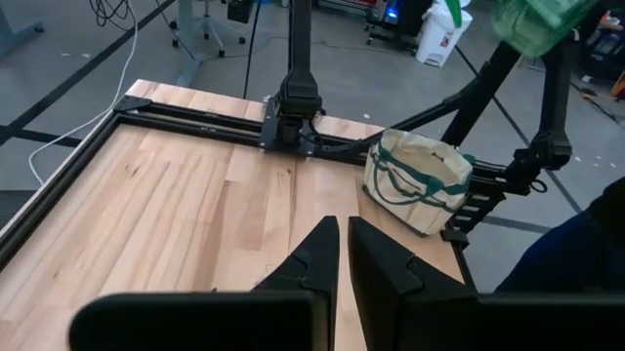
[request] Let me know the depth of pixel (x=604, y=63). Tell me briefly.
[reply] Approximately 179.1 inches.
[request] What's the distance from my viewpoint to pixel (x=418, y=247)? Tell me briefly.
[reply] The depth is 24.6 inches.
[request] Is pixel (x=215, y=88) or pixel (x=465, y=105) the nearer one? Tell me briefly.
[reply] Pixel (x=465, y=105).
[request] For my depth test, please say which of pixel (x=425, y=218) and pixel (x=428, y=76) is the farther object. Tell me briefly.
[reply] Pixel (x=428, y=76) is further away.
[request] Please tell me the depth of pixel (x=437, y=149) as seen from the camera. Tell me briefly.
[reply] Maybe 25.8 inches.
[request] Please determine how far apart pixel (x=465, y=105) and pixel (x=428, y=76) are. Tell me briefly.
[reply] approx 125.2 inches
